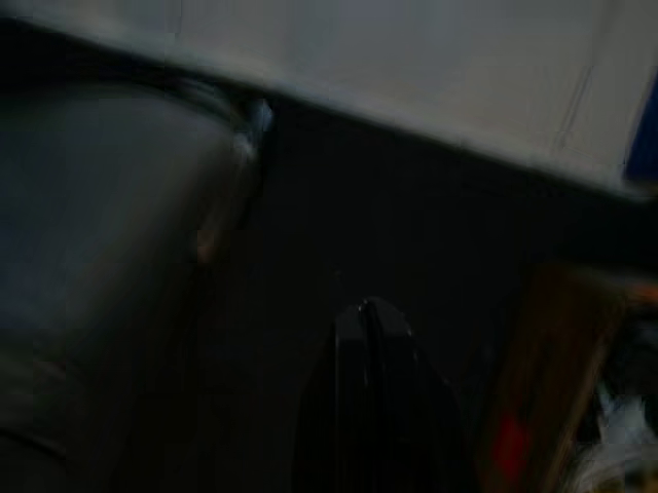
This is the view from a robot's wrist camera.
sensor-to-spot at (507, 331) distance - 44.8 cm
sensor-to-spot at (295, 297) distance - 44.2 cm
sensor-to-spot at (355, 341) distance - 8.6 cm
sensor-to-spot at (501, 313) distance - 44.9 cm
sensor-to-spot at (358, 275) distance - 44.9 cm
